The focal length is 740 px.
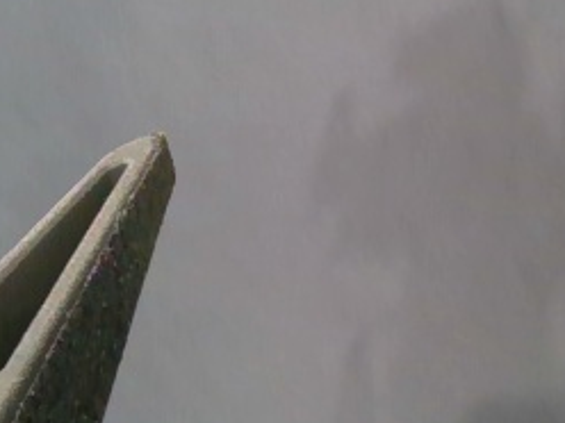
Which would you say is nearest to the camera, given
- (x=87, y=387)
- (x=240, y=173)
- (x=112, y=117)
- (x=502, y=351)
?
(x=87, y=387)

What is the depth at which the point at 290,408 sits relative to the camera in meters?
0.322

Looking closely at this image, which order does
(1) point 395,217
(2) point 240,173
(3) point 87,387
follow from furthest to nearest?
(2) point 240,173 > (1) point 395,217 > (3) point 87,387

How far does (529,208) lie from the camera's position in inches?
12.13

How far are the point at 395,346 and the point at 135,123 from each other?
0.165 meters

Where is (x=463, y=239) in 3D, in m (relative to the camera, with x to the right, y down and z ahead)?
(0.079, 0.012, 0.314)

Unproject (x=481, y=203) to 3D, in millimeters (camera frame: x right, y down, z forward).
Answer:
(87, -3, 315)

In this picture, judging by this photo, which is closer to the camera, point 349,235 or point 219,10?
point 349,235

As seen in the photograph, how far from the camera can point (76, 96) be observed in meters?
0.384

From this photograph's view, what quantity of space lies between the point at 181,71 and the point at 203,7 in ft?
0.114

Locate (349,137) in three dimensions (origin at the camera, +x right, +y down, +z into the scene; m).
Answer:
(0.032, -0.034, 0.339)

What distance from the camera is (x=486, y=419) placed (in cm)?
29.7

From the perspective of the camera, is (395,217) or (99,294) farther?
(395,217)

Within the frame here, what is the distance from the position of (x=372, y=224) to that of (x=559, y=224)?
81 millimetres

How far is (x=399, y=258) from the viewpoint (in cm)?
32.1

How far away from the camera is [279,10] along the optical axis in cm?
36.3

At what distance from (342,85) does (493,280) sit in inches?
4.50

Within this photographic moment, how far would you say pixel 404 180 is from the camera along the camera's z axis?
327 mm

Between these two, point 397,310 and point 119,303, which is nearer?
point 119,303

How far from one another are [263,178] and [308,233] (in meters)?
0.034

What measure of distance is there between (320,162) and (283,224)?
3.3 cm

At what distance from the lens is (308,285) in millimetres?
331

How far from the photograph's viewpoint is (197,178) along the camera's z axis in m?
0.357
